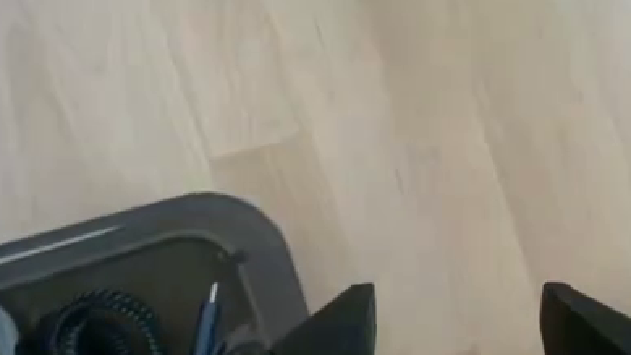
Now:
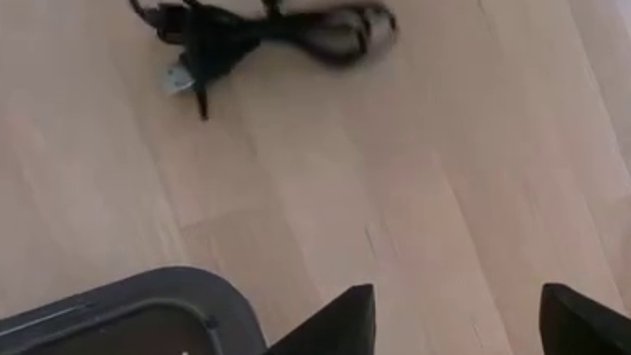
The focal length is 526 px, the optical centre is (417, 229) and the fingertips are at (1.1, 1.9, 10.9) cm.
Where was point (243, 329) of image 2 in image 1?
[272, 261]
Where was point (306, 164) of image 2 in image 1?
[337, 95]
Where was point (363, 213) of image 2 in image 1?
[392, 150]
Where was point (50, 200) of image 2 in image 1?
[80, 117]
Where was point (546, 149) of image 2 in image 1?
[584, 98]
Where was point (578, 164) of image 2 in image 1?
[617, 116]
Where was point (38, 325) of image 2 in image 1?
[69, 246]
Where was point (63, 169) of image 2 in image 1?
[93, 86]
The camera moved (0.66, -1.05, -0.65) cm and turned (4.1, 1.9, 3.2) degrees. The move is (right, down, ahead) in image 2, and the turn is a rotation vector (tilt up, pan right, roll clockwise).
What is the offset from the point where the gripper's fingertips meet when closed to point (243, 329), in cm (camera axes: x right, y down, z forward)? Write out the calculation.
Same point in image 1: (272, 261)
Lens distortion: small
Without the rotation = (272, 261) rotated by (-4.1, -1.9, -3.2) degrees = (255, 308)
Parallax in y = 308 - 329 = -21 px
Pixels from centre = 308 - 229 = 79 px
Depth = (focal length * move down - pixels from centre * move ahead) / parallax = (526 * (-1.05) - 79 * (-0.65)) / (-21) = (-552.3 - (-51.35)) / (-21) = -500.95 / (-21) = 23.9 cm
Right of the camera = (x - centre x) * depth / focal length = (243 - 417) * 23.9 / 526 = -7.9 cm
Down from the camera = (y - centre y) * depth / focal length = (329 - 229) * 23.9 / 526 = 4.5 cm
Offset = (right, down, depth) - fingertips = (-7.9, 4.5, 23.9) - (1.1, 1.9, 10.9) = (-9.0, 2.6, 13.0) cm
Between the fingers? no
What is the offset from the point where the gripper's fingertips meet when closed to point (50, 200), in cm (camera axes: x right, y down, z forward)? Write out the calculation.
Same point in image 1: (80, 117)
Lens distortion: small
Without the rotation = (80, 117) rotated by (-4.1, -1.9, -3.2) degrees = (54, 173)
Parallax in y = 173 - 200 = -27 px
Pixels from centre = 173 - 229 = -56 px
Depth = (focal length * move down - pixels from centre * move ahead) / parallax = (526 * (-1.05) - (-56) * (-0.65)) / (-27) = (-552.3 - 36.4) / (-27) = -588.7 / (-27) = 21.8 cm
Right of the camera: about -15.4 cm
Down from the camera: about -1.2 cm
Offset = (right, down, depth) - fingertips = (-15.4, -1.2, 21.8) - (1.1, 1.9, 10.9) = (-16.5, -3.1, 10.9) cm
Between the fingers? no
